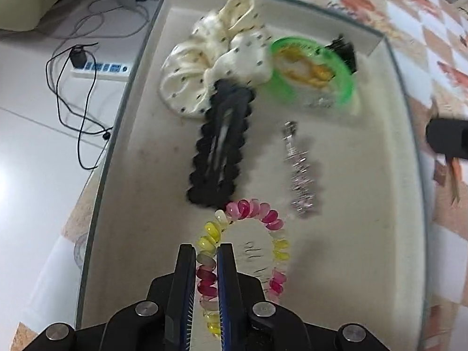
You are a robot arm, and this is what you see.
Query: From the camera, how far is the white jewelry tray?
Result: 17.5 centimeters
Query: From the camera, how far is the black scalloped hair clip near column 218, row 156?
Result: 17.4 centimeters
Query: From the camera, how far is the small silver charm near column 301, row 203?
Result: 17.5 centimeters
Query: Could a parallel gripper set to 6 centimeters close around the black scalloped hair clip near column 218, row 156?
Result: Yes
